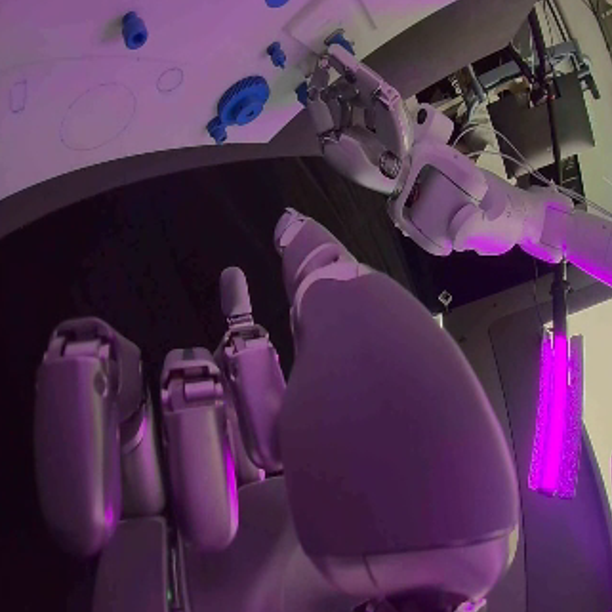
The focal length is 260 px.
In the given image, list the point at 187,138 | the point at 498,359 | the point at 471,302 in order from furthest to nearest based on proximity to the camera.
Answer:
1. the point at 471,302
2. the point at 498,359
3. the point at 187,138

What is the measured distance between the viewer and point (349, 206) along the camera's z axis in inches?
73.42

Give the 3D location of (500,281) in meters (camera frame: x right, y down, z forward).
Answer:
(1.982, -0.226, 2.185)

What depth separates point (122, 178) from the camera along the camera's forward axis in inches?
9.58

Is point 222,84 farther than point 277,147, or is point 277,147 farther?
point 277,147

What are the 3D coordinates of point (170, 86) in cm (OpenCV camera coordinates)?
(-11.5, -15.2, 17.4)

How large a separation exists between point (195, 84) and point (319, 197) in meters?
1.384

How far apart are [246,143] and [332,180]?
53.84 inches

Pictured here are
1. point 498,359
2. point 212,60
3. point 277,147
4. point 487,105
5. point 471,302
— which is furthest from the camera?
point 471,302

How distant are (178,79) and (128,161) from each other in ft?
0.343

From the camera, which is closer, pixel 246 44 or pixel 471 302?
pixel 246 44

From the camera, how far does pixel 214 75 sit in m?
0.196

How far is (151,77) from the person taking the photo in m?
0.150

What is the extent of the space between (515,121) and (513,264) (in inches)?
61.40

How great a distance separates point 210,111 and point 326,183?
1.443 m

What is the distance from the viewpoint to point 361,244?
200.8 centimetres

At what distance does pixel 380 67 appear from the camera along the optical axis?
14.00 inches

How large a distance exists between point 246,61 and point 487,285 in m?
2.839

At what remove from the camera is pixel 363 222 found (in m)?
2.069

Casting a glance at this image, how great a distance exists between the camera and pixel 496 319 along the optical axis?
197.7cm

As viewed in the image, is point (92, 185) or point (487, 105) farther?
point (487, 105)

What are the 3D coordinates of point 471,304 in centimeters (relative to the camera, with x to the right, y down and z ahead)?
(172.4, -3.3, 235.3)

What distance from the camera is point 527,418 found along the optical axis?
1259mm
